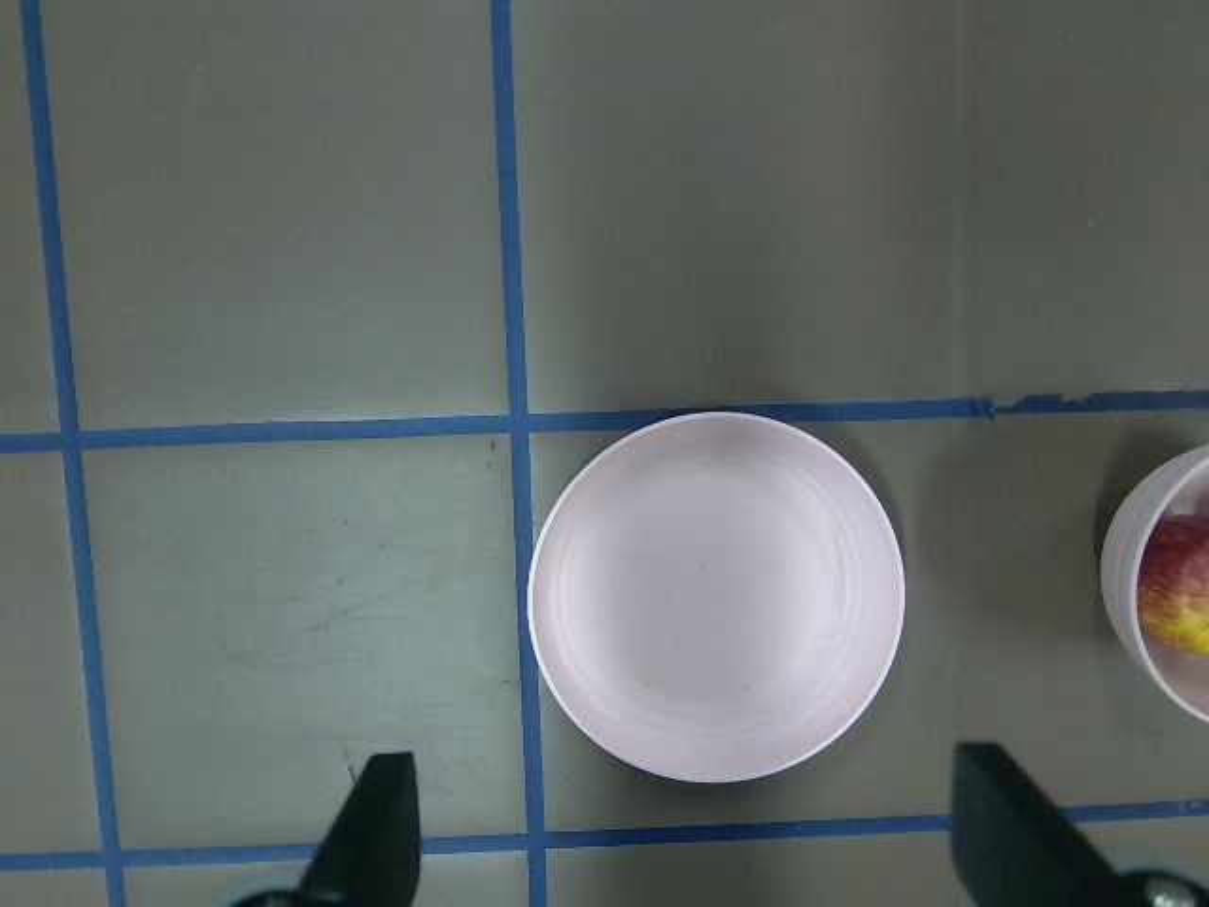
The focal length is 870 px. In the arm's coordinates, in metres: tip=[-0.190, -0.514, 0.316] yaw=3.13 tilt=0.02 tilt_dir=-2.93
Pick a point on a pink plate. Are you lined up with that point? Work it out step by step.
Pink plate: pixel (715, 575)
Spot straight below the gripper: (620, 504)
Gap right in the image ≈ 0.051 m
Gap up in the image ≈ -0.041 m
Image right, in the arm's axes = (cos(yaw), sin(yaw)) = (cos(3.13), sin(3.13)) = (-1.000, 0.012)
Image up, in the arm's axes = (-sin(yaw), cos(yaw)) = (-0.012, -1.000)
Move = gap right × image right + gap up × image up = 0.051 × (-1.000, 0.012) + (-0.041) × (-0.012, -1.000) = (-0.051, 0.042) m
Goal = tip + move = (-0.190, -0.514) + (-0.051, 0.042) = (-0.241, -0.472) m
Length of the move = √((-0.051)² + 0.042²) = 0.066 m
Lined up (within 0.02 m)? 0.066 ≥ 0.02, so no
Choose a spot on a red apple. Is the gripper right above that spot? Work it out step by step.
Red apple: pixel (1174, 577)
Spot straight below the gripper: (620, 504)
Gap right in the image ≈ 0.271 m
Gap up in the image ≈ -0.032 m
Image right, in the arm's axes = (cos(yaw), sin(yaw)) = (cos(3.13), sin(3.13)) = (-1.000, 0.012)
Image up, in the arm's axes = (-sin(yaw), cos(yaw)) = (-0.012, -1.000)
Move = gap right × image right + gap up × image up = 0.271 × (-1.000, 0.012) + (-0.032) × (-0.012, -1.000) = (-0.271, 0.035) m
Goal = tip + move = (-0.190, -0.514) + (-0.271, 0.035) = (-0.461, -0.479) m
Length of the move = √((-0.271)² + 0.035²) = 0.273 m
Lined up (within 0.02 m)? 0.273 ≥ 0.02, so no
